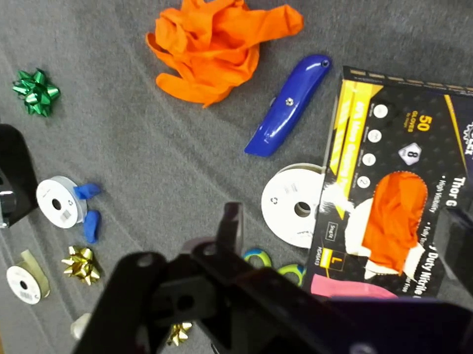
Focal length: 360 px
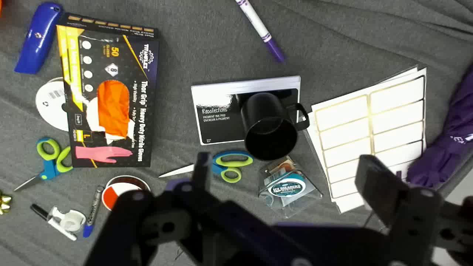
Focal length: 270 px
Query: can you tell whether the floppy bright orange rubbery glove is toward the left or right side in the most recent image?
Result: Left
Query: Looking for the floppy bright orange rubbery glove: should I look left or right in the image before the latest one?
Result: Right
